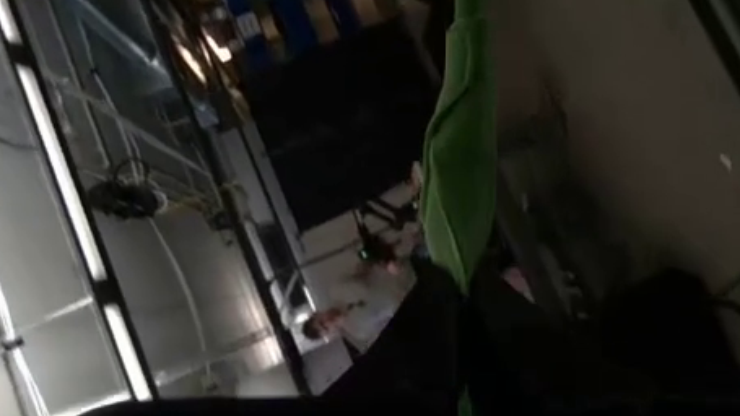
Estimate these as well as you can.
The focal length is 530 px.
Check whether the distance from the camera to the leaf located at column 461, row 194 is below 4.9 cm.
No.
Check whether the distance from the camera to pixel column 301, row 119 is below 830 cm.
Yes.
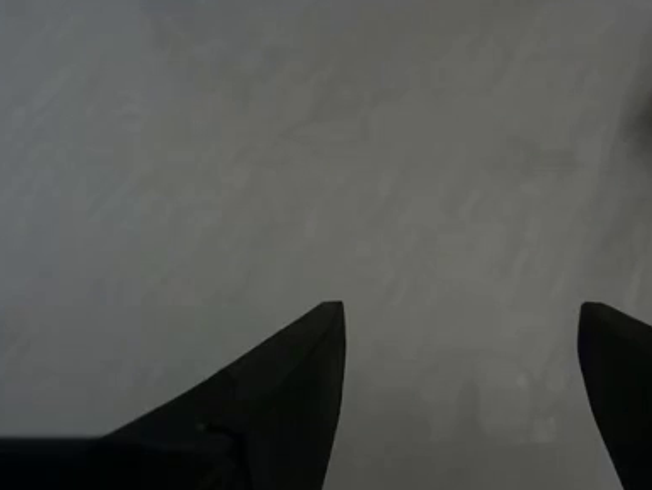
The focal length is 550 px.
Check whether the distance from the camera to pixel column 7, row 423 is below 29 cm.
Yes.
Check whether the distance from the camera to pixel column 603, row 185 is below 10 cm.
No.
